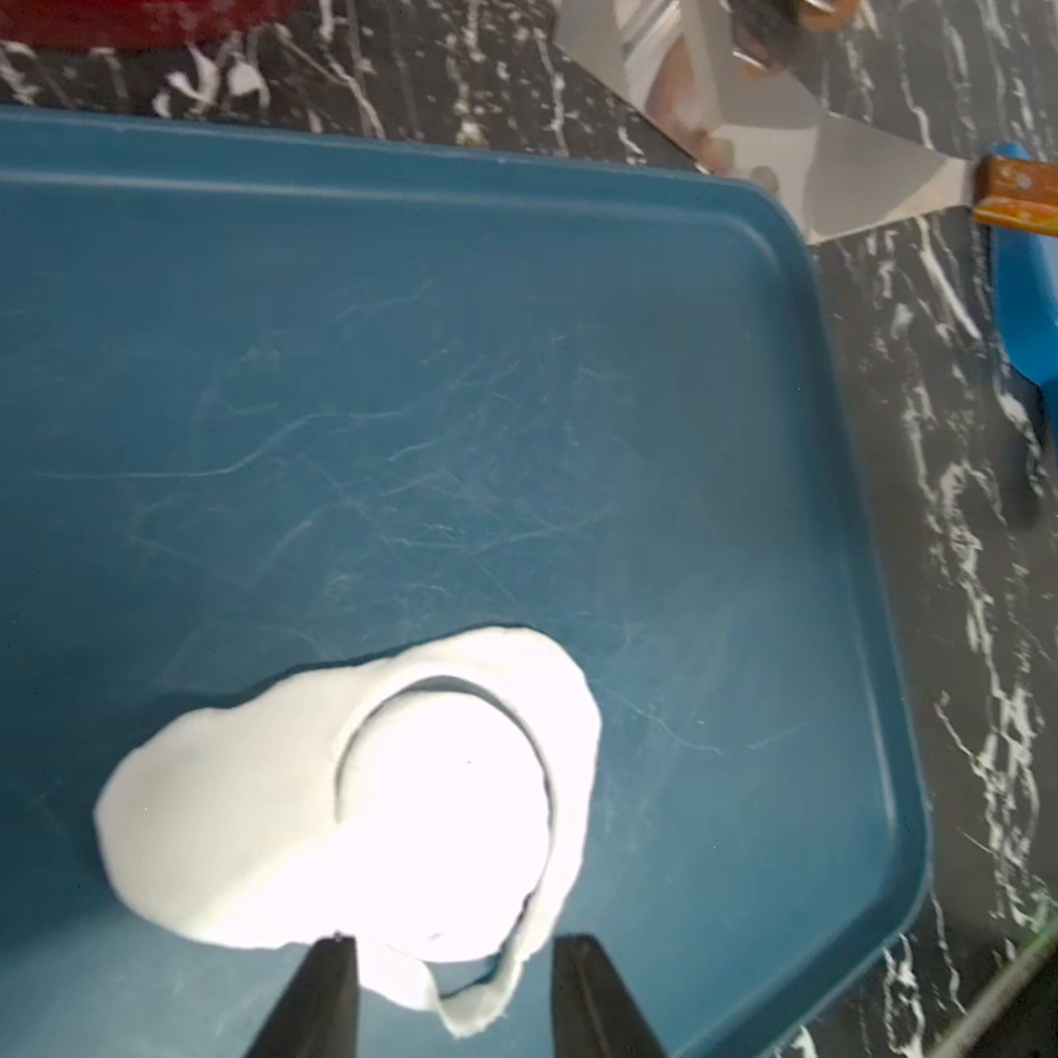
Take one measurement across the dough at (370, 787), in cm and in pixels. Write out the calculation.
Physical size ~ 11.2 cm
Edge pixels: (178, 718), (579, 863)
Size in the image = sqrt((579 - 178)**2 + (863 - 718)**2) = 426 px
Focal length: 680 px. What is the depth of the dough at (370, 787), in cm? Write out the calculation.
Depth = focal length * physical size / size in the image = 680 * 11.2 / 426 = 17.9 cm
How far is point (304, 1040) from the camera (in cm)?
7.3
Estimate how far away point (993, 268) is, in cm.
35.6
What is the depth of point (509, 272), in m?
0.20
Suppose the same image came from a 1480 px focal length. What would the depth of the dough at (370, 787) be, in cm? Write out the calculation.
Depth = focal length * physical size / size in the image = 1480 * 11.2 / 426 = 38.9 cm
